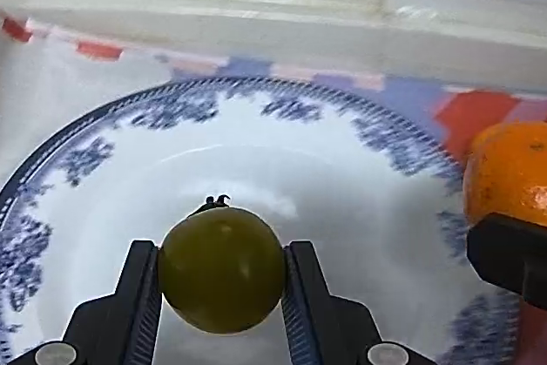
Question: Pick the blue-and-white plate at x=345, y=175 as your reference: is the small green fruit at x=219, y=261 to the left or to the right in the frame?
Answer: left

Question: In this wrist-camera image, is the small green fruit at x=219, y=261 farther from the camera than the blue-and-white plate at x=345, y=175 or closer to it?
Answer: closer

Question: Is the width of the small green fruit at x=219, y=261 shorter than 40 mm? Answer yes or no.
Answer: yes

